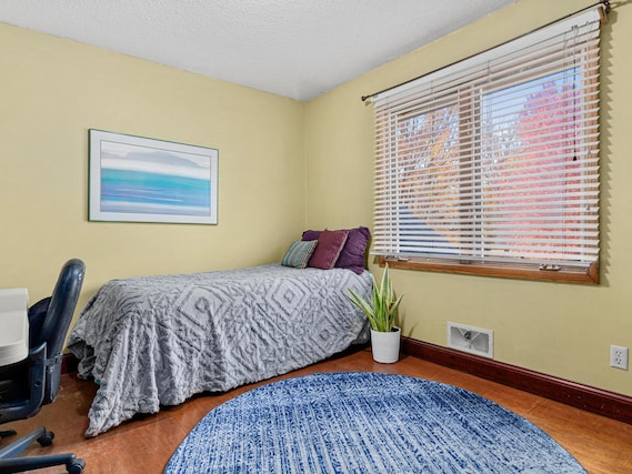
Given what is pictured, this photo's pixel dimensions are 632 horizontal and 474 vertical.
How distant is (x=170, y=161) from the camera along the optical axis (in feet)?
10.6

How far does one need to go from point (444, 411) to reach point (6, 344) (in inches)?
79.6

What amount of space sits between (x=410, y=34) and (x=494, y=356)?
244cm

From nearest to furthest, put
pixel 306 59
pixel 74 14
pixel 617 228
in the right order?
pixel 617 228, pixel 74 14, pixel 306 59

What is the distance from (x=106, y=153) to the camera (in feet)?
9.52

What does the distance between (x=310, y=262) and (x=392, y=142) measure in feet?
4.21

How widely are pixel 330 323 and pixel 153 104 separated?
7.80 ft

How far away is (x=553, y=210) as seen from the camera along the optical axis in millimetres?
2270

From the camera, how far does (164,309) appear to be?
2158mm

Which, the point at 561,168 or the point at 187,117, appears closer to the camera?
the point at 561,168

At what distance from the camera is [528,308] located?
7.95 feet

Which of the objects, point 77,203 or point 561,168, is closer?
point 561,168

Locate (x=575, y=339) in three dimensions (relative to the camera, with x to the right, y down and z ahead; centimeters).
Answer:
(154, 61, 223)

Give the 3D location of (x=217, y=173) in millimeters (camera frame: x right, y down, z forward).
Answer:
(-945, -603, 3513)

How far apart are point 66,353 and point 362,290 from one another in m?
2.38

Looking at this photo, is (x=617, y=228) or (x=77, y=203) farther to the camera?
(x=77, y=203)

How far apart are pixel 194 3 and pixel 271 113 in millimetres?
1620

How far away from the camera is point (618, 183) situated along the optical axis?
6.79ft

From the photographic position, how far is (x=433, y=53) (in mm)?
2959

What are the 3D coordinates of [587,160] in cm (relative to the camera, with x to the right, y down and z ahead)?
(154, -44, 215)

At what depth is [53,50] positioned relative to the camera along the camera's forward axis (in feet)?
8.89

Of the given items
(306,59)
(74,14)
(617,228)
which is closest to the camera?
(617,228)

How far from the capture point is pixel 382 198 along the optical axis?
3.33 metres
